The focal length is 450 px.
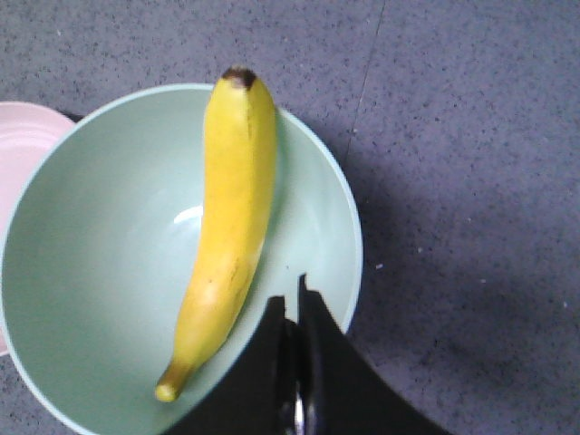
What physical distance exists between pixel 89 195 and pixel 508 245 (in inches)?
11.09

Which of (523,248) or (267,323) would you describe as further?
(523,248)

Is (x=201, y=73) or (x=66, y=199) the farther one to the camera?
(x=201, y=73)

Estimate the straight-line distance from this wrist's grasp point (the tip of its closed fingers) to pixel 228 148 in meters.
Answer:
0.135

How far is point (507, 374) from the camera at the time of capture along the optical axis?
0.290 m

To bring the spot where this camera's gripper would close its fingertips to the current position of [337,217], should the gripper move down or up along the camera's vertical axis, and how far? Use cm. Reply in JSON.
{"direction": "up", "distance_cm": 2.6}

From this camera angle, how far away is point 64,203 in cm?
27.4

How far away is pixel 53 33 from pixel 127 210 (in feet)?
0.655

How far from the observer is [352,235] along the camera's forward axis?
229 mm

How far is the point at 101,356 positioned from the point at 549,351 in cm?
28.0

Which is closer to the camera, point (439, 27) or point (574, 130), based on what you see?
point (574, 130)

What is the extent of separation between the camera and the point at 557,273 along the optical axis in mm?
301

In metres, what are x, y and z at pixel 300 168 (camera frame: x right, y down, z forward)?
(0.008, -0.024, 0.274)

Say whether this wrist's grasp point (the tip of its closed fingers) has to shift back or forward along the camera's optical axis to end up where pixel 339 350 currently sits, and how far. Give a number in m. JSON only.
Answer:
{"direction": "back", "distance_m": 0.031}

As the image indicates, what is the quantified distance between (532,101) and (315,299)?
30.0cm

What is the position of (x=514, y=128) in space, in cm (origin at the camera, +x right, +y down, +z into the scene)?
(16.6, -5.8, 32.9)

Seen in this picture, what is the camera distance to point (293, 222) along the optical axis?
308mm

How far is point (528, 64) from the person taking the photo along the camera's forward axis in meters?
0.339

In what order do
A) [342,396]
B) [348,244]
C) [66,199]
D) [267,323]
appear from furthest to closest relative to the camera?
[66,199] → [348,244] → [267,323] → [342,396]

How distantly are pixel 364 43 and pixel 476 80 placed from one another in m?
0.090

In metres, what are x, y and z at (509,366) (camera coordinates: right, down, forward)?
(0.144, 0.103, 0.291)

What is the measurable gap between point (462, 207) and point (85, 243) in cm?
25.9

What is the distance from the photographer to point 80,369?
9.85 inches

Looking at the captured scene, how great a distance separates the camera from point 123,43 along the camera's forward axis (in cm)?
38.4

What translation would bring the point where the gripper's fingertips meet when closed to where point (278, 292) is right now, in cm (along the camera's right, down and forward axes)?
(-0.9, 2.6, 18.6)

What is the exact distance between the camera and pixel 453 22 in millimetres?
355

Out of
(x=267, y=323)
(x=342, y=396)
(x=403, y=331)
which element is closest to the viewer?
(x=342, y=396)
